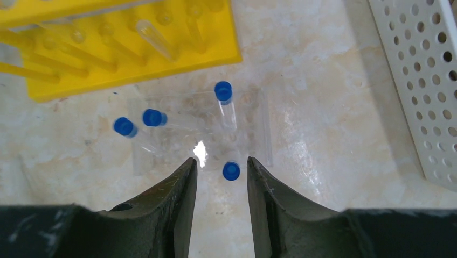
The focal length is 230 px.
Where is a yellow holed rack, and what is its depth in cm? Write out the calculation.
Position in the image: (99, 44)
Opposite edges: (20, 51), (240, 51)
Size in the image = 240 − 20 = 220 px
Real size ≈ 23.2 cm
Depth = focal length × real size / size in the image = 230 × 23.2 / 220 = 24.3 cm
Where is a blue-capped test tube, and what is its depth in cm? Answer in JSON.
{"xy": [222, 88], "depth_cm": 16.6}
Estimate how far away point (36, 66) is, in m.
0.245
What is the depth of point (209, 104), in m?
0.253
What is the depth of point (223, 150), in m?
0.253
